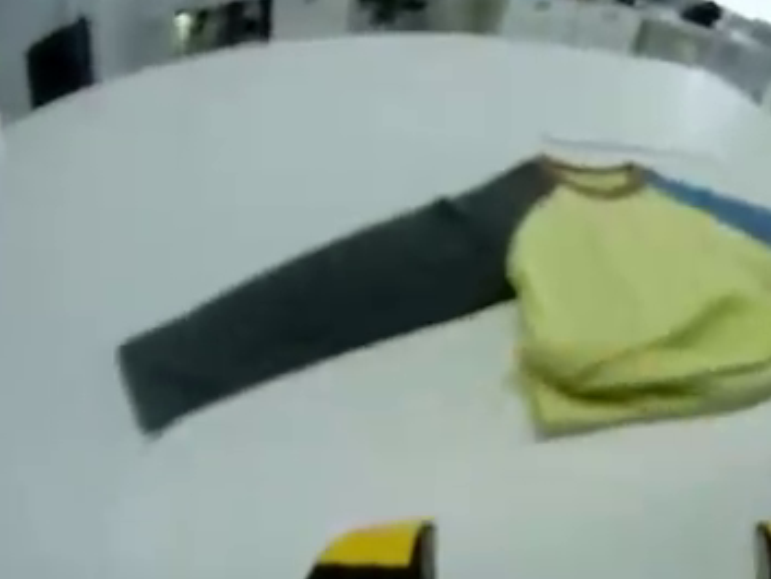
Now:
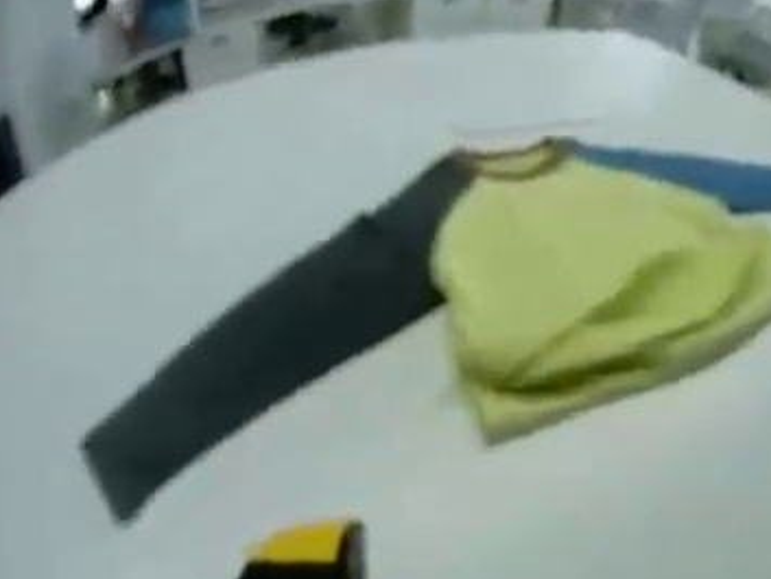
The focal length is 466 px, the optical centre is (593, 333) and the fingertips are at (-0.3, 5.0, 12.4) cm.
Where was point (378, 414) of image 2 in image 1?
[437, 389]
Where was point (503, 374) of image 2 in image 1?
[566, 378]
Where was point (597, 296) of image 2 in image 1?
[659, 322]
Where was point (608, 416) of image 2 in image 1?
[654, 434]
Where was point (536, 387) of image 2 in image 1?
[592, 395]
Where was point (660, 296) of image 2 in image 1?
[714, 333]
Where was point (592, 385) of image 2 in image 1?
[644, 403]
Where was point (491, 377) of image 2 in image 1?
[555, 378]
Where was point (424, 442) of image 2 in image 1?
[478, 425]
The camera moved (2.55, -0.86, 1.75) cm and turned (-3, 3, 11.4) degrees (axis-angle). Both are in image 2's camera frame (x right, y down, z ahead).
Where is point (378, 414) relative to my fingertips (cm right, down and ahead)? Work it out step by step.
Match in image 1: (437, 389)
Lens distortion: too large to triangulate
Depth by eye ~ 26.2 cm
Right of the camera ~ -13.2 cm
Down from the camera ~ 5.0 cm
Offset = (right, down, depth) - fingertips = (-13.2, 5.0, 26.2) - (-0.3, 5.0, 12.4) = (-12.9, 0.0, 13.8) cm
Between the fingers? no
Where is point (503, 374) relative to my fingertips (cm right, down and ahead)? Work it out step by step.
Match in image 1: (566, 378)
Lens distortion: small
With the camera's turn undone = (566, 378) rotated by (3, -3, -11.4) degrees = (549, 361)
Shift in x = 549 - 503 = 46 px
Pixels from centre = 549 - 593 = -44 px
Depth = (focal length * move right - pixels from centre * move ahead) / shift = (466 * 2.55 - (-44) * 1.75) / 46 = (1188.3 - (-77)) / 46 = 1265.3 / 46 = 27.5 cm
Right of the camera = (x - centre x) * depth / focal length = (503 - 593) * 27.5 / 466 = -5.3 cm
Down from the camera = (y - centre y) * depth / focal length = (374 - 333) * 27.5 / 466 = 2.4 cm
Offset = (right, down, depth) - fingertips = (-5.3, 2.4, 27.5) - (-0.3, 5.0, 12.4) = (-5.0, -2.6, 15.1) cm
Between the fingers? no
